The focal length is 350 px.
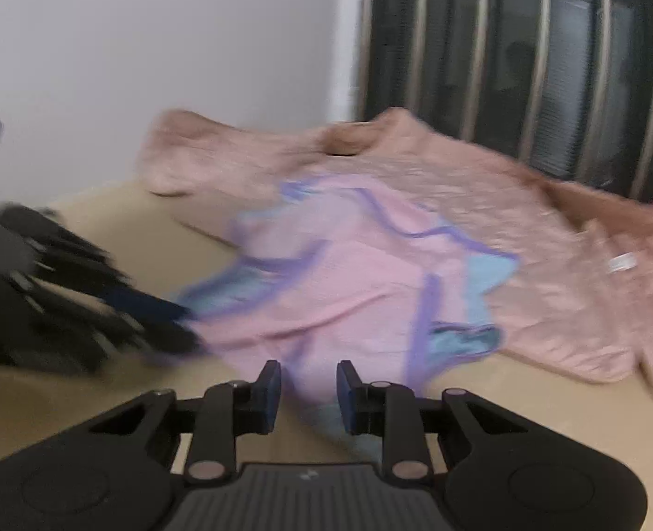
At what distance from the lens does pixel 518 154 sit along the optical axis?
632mm

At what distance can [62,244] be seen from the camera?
16.0cm

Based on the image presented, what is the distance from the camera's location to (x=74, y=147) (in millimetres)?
395

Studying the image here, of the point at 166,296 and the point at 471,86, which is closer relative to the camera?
the point at 166,296

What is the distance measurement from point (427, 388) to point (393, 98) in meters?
0.798

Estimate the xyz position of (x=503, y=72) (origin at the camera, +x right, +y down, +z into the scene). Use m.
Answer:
(0.386, -0.423, 0.597)

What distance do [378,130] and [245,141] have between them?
0.267 meters

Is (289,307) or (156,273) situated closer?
(289,307)

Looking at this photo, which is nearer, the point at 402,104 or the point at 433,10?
the point at 433,10

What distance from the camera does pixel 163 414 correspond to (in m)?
0.070

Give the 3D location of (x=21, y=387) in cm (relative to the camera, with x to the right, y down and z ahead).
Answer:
(-20.1, 7.7, 15.1)

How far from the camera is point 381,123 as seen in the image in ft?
2.201

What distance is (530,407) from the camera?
0.182 metres

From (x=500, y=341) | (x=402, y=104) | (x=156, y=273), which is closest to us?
(x=500, y=341)

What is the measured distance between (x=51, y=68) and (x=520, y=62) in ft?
2.794

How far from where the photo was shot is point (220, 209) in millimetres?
366

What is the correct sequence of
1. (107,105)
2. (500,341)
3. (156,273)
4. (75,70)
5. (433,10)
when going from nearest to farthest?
(500,341), (156,273), (75,70), (107,105), (433,10)

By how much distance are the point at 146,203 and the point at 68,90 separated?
0.747ft

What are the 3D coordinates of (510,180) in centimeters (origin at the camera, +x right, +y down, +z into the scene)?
(36.2, -17.2, 60.1)

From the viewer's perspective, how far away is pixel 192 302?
9.36 inches

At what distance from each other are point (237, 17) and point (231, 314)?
0.611 m

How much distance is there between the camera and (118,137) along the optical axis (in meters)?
0.454

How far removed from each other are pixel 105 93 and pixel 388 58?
660 millimetres
